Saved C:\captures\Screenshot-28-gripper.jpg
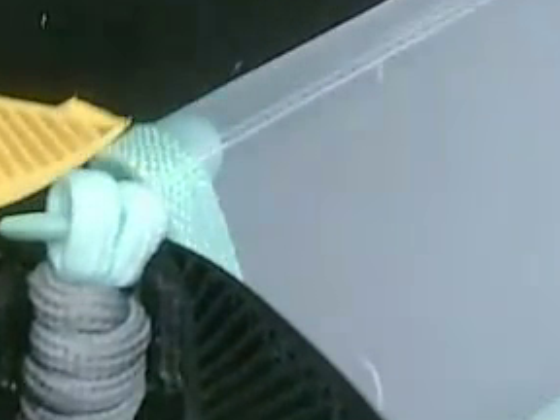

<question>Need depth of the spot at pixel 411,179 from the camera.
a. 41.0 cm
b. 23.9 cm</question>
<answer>b.</answer>
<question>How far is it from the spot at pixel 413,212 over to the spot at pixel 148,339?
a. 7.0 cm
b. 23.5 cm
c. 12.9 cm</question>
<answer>c.</answer>
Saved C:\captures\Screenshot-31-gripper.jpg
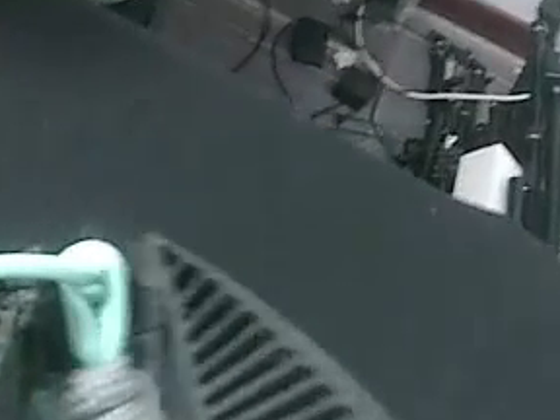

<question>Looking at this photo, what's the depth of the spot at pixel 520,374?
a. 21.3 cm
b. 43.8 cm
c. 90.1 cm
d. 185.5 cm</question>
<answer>b.</answer>
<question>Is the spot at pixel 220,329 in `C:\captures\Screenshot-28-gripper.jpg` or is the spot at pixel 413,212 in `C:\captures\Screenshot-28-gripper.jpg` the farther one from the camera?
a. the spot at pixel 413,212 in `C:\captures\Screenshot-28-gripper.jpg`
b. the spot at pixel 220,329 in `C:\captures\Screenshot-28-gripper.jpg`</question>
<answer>a.</answer>
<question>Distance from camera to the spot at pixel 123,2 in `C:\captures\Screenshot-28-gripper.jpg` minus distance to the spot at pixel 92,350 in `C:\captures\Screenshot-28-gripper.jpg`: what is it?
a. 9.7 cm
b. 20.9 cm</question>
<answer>a.</answer>
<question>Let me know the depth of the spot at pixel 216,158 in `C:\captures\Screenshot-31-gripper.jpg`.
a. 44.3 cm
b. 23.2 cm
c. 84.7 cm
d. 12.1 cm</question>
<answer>a.</answer>
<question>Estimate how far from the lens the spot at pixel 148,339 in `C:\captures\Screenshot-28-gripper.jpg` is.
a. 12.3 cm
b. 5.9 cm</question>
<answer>a.</answer>
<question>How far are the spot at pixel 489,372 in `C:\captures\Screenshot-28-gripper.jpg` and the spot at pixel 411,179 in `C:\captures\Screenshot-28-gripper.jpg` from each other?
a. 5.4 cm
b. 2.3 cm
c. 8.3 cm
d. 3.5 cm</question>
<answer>a.</answer>
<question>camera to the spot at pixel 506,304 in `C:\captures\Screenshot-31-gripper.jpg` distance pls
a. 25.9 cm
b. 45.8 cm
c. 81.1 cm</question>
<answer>b.</answer>
